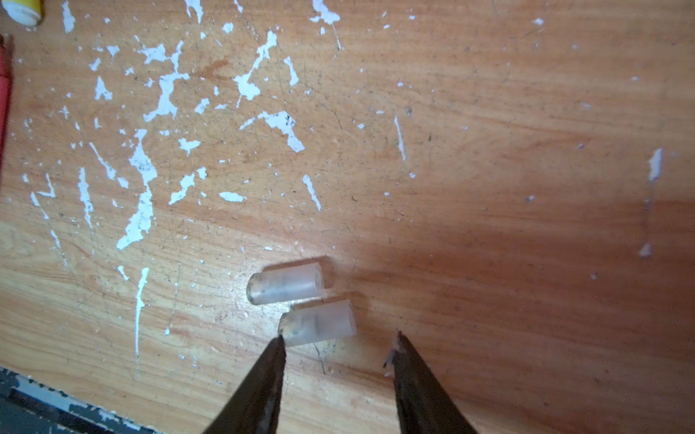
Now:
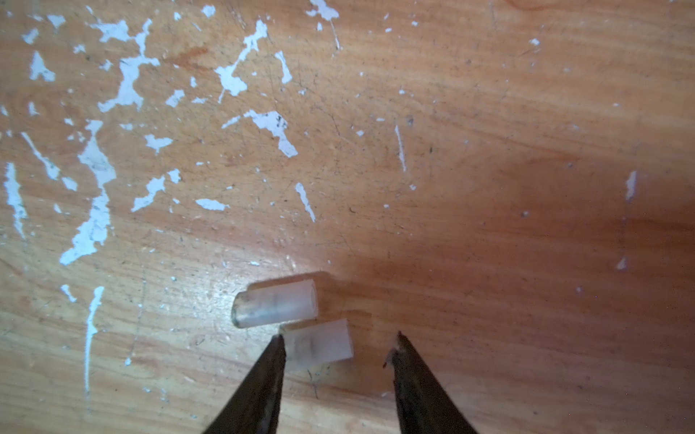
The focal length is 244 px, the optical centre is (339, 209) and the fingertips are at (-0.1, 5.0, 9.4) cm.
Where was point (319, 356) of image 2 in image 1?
[324, 334]
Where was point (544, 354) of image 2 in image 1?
[554, 344]
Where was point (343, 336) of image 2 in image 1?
[346, 316]
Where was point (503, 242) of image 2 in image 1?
[507, 228]
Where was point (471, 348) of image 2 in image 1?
[474, 333]
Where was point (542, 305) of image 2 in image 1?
[552, 292]
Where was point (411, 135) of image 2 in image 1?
[410, 124]
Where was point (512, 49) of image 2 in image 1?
[514, 31]
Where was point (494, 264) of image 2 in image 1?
[497, 250]
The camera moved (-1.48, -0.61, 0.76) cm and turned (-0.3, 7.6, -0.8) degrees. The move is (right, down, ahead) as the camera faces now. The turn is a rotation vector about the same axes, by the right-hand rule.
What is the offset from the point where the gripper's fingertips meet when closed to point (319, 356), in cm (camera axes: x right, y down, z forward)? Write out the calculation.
Match in image 1: (324, 334)
Lens distortion: small
Corrected for the turn = (324, 334) rotated by (0.3, -7.6, 0.8) degrees = (289, 334)
Disparity in x = 289 - 319 = -30 px
Pixels from centre = 289 - 339 = -50 px
Depth = (focal length * move right - pixels from centre * move ahead) / disparity = (244 * (-1.48) - (-50) * 0.76) / (-30) = (-361.12 - (-38)) / (-30) = -323.12 / (-30) = 10.8 cm
Right of the camera ~ -0.9 cm
Down from the camera ~ 6.1 cm
From the fingertips = (right, down, depth) - fingertips = (-0.9, 6.1, 10.8) - (-0.1, 5.0, 9.4) = (-0.8, 1.1, 1.4) cm
If I closed now, would that point be between the fingertips? maybe
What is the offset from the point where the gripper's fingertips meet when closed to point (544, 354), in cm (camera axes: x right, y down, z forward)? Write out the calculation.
Match in image 1: (554, 344)
Lens distortion: small
Corrected for the turn = (554, 344) rotated by (0.3, -7.6, 0.8) degrees = (500, 332)
Disparity in x = 500 - 544 = -44 px
Pixels from centre = 500 - 339 = 161 px
Depth = (focal length * move right - pixels from centre * move ahead) / disparity = (244 * (-1.48) - 161 * 0.76) / (-44) = (-361.12 - 122.36) / (-44) = -483.48 / (-44) = 11.0 cm
Right of the camera ~ 9.3 cm
Down from the camera ~ 6.1 cm
From the fingertips = (right, down, depth) - fingertips = (9.3, 6.1, 11.0) - (-0.1, 5.0, 9.4) = (9.4, 1.1, 1.6) cm
If I closed now, would that point be between the fingertips? no
